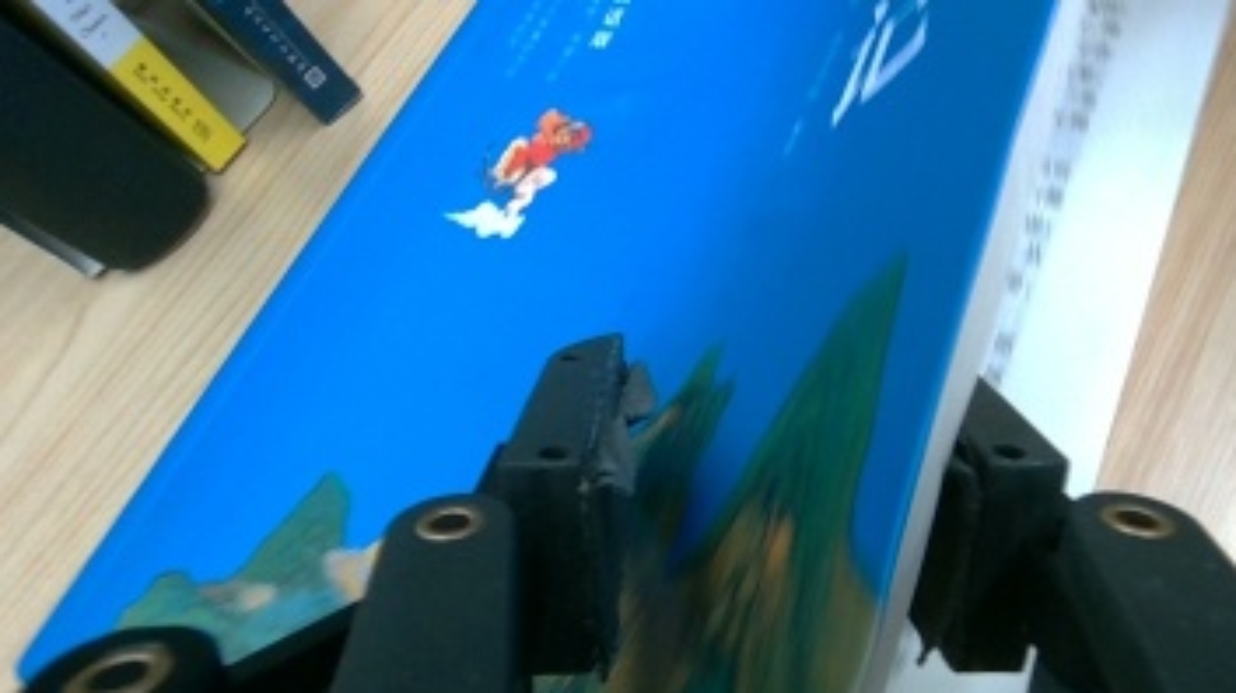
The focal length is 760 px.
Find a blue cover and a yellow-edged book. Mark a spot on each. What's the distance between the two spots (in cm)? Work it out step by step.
Blue cover: at (691, 204), depth ≈ 14.6 cm
Yellow-edged book: at (103, 36), depth ≈ 19.4 cm
Gap across the image ≈ 16.2 cm
Depth gap = 19.4 − 14.6 = 4.8 cm
Total distance = √(gap across the image² + depth gap²) = √(16.2² + 4.8²) = 16.9 cm
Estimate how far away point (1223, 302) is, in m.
0.151
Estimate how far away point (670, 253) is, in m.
0.141
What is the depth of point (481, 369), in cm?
14.2
